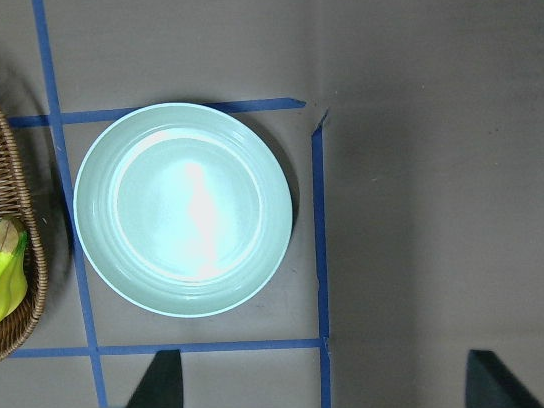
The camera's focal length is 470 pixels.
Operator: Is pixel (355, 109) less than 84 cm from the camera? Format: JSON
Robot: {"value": true}
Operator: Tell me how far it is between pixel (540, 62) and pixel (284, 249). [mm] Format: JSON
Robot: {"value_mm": 278}
